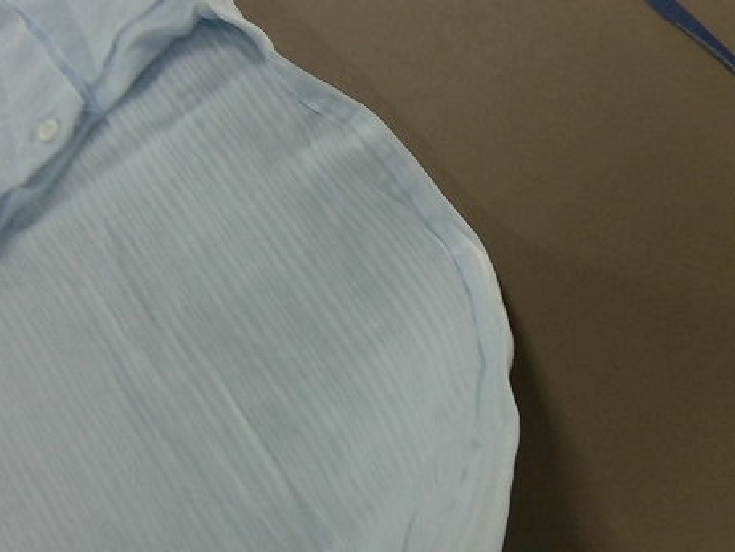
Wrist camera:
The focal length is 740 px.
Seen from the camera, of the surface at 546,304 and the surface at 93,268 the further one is the surface at 93,268.
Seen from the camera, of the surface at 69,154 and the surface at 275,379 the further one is the surface at 69,154.
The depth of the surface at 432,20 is thirty-four centimetres.
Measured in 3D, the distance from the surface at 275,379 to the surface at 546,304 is twelve centimetres.
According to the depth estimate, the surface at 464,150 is thirty-three centimetres from the camera.
